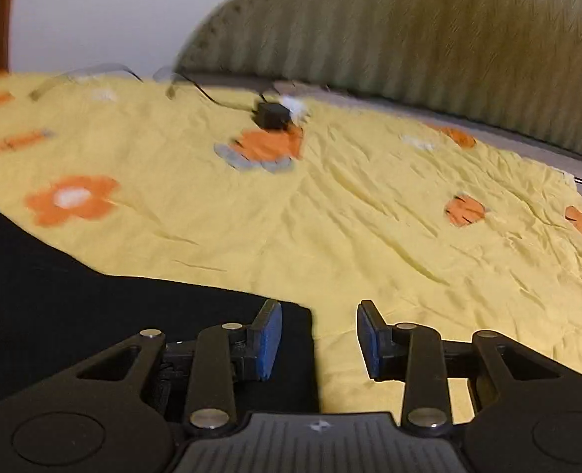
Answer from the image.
### closest to cam between the point at (x=324, y=72) and the point at (x=200, y=172)? Reply in plain English.
Depth-wise, of the point at (x=324, y=72) and the point at (x=200, y=172), the nearer is the point at (x=200, y=172).

### What's the depth to the point at (x=426, y=66)? No need to be exact. Reply in plain English.
The estimated depth of the point at (x=426, y=66) from the camera is 1033 mm.

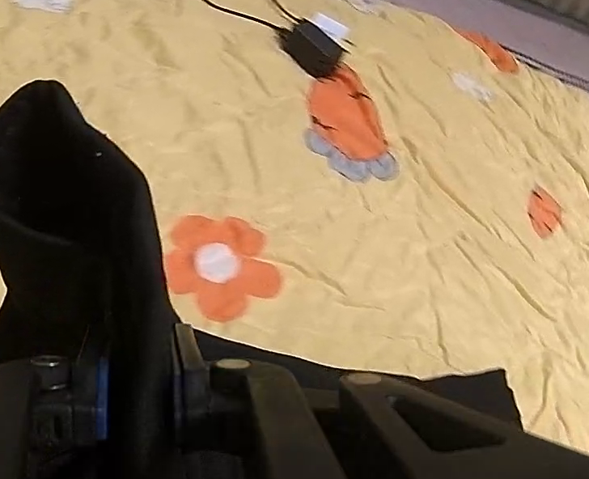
### closest to cam between the point at (x=444, y=192) and the point at (x=546, y=151)? Reply in plain English.
Depth-wise, of the point at (x=444, y=192) and the point at (x=546, y=151), the nearer is the point at (x=444, y=192).

### What's the depth to the point at (x=137, y=117)? No need to be exact. Reply in plain English.
The estimated depth of the point at (x=137, y=117) from the camera is 523 mm.

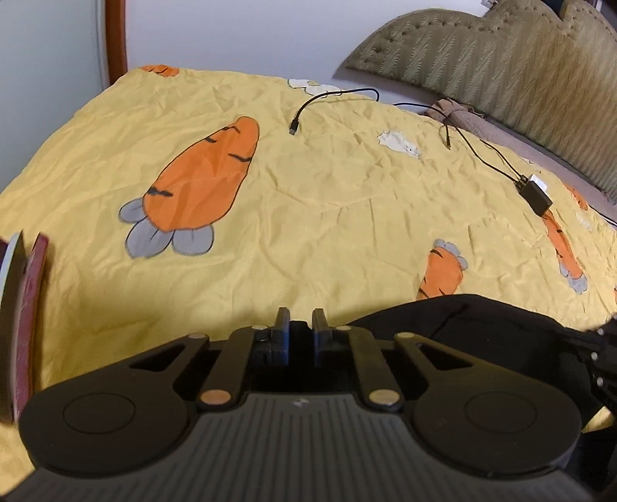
### closest to cam between the point at (x=469, y=201) and the point at (x=281, y=20)? Reply in plain English.
Depth-wise, of the point at (x=469, y=201) and the point at (x=281, y=20), the nearer is the point at (x=469, y=201).

### What's the depth to the point at (x=167, y=324)? No need to be exact. Reply in plain English.
The estimated depth of the point at (x=167, y=324) from the camera is 178 mm.

